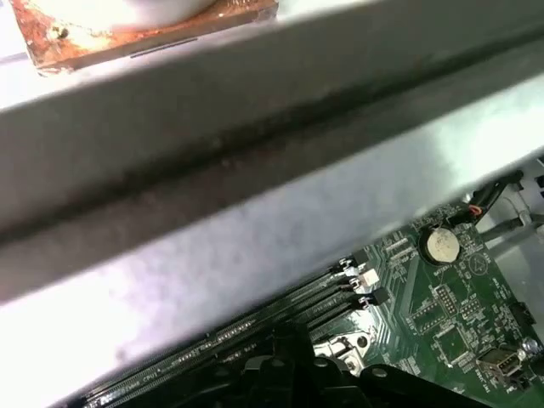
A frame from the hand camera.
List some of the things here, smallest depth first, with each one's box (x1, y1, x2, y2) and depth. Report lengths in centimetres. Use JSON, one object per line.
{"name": "green motherboard", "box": [332, 205, 544, 408], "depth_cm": 18.0}
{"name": "copper heatsink plate", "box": [10, 0, 278, 75], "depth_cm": 19.2}
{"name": "black cable", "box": [469, 170, 524, 224], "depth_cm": 21.3}

